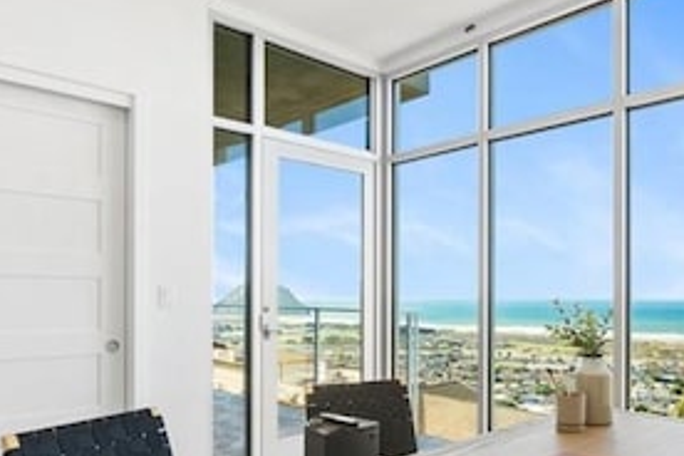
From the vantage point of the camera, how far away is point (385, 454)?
2.36m

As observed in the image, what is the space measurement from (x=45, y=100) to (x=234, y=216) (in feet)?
3.50

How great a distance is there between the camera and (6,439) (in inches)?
74.5

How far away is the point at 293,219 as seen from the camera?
164 inches

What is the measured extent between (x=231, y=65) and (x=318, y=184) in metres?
0.87

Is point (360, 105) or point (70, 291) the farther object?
point (360, 105)

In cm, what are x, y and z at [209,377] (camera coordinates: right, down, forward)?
(-71, 88, 356)

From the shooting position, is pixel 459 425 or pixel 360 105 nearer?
pixel 459 425

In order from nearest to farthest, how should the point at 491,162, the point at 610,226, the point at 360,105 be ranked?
1. the point at 610,226
2. the point at 491,162
3. the point at 360,105

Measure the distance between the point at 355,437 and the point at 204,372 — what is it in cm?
247

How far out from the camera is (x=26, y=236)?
325 cm

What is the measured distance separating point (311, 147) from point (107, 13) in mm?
1305

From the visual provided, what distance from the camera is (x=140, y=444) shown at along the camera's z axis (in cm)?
214

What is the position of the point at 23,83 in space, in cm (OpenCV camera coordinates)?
(-139, -62, 328)

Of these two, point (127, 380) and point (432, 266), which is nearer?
point (127, 380)

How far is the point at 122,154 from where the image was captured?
140 inches

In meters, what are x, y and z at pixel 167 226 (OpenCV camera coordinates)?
(-0.88, 0.03, 3.54)

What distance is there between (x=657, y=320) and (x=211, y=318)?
2488mm

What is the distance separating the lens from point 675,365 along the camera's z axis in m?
2.75

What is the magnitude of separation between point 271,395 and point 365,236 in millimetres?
1309

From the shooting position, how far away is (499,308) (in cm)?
368

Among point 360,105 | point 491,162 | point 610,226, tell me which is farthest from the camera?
point 360,105

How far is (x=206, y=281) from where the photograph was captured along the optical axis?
3.63m
